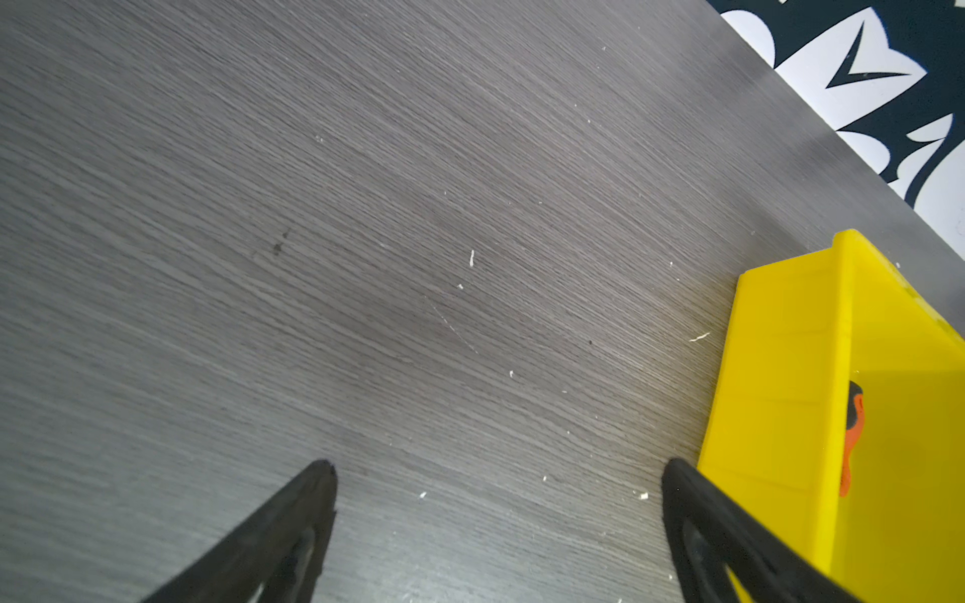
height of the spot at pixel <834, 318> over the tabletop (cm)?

About 7.2 cm.

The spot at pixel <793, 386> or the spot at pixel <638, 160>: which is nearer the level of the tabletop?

The spot at pixel <638, 160>.

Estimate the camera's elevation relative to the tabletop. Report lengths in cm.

About 18.0 cm.

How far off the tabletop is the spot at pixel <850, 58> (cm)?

About 3.9 cm.

